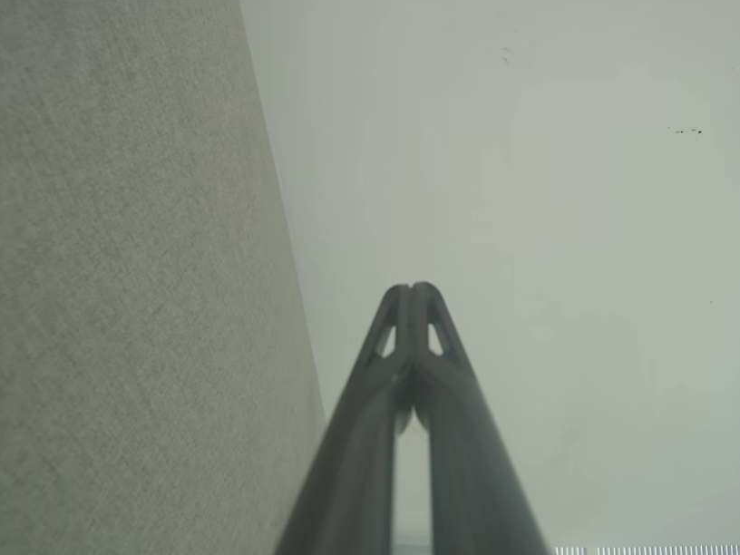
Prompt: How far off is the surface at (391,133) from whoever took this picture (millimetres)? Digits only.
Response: 592

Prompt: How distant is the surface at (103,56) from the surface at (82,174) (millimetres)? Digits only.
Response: 54

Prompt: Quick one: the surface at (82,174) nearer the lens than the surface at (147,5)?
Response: Yes.

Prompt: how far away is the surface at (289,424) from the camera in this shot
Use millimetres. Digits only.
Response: 426

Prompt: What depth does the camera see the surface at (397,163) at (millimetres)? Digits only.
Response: 616

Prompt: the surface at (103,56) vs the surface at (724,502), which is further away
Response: surface at (724,502)

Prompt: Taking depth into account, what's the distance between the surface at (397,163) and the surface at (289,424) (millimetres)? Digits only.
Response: 368

